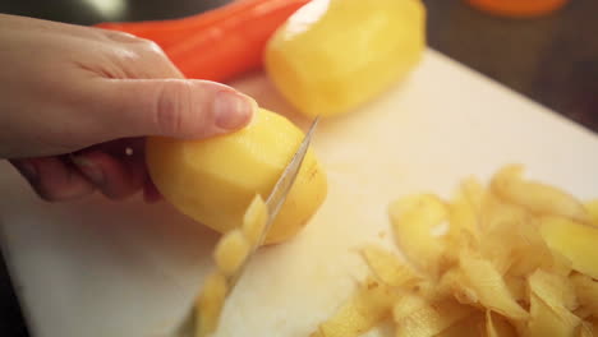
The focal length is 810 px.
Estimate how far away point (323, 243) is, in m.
0.361
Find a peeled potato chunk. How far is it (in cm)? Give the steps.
Pixel: (238, 175)
Edges: (148, 169), (325, 180)
Size in pixels = sqrt((325 - 148)**2 + (180 - 169)**2) = 177 px
Real size ~ 7.0 cm
Distance from the camera = focal length * real size / size in pixels = 810 * 7.0 / 177 = 32.0 cm
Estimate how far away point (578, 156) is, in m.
0.406
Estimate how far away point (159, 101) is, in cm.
30.3
